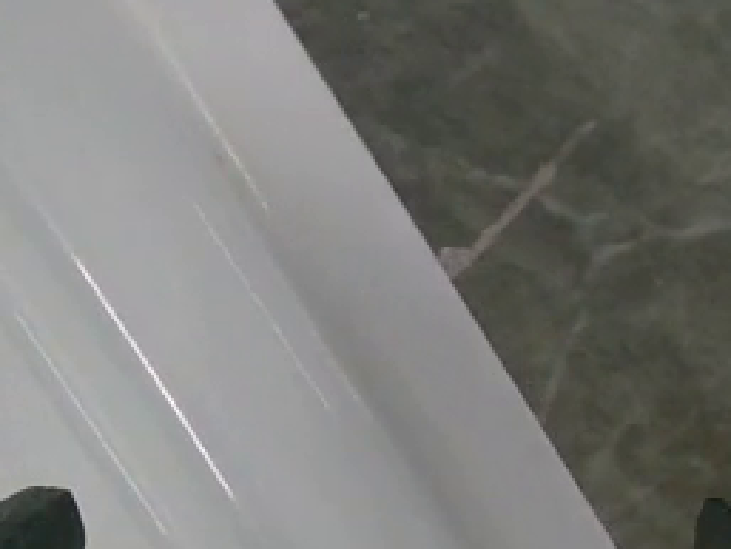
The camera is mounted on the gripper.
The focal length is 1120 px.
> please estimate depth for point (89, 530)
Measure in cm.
It's roughly 29.7 centimetres from the lens.
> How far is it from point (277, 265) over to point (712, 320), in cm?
~25.2 centimetres
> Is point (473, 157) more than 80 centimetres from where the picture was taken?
nope
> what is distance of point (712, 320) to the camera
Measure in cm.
Its depth is about 47.3 centimetres.
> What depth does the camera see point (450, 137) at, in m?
About 0.458 metres from the camera.
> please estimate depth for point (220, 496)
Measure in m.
Maybe 0.291 metres.
